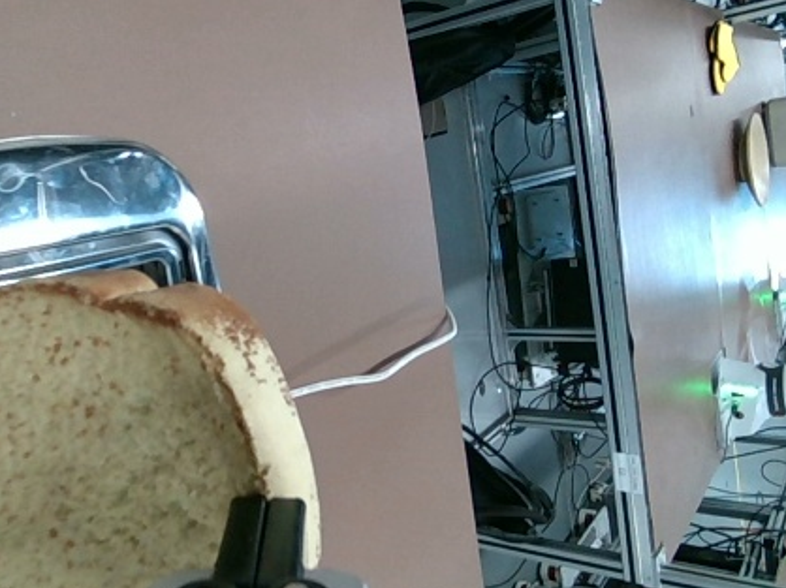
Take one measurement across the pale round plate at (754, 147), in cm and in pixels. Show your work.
Actual size ≈ 26.1 cm
Opposite edges: (754, 113), (754, 198)
Size in the image = 198 - 113 = 85 px
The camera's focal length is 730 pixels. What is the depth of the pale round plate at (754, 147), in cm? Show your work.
Distance from the camera = focal length · actual size / size in the image = 730 · 26.1 / 85 = 224.2 cm
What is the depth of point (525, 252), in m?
2.532
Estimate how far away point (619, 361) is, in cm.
138.1
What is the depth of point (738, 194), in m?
2.170
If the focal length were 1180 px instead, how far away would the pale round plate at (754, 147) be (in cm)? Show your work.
Distance from the camera = focal length · actual size / size in the image = 1180 · 26.1 / 85 = 362.3 cm
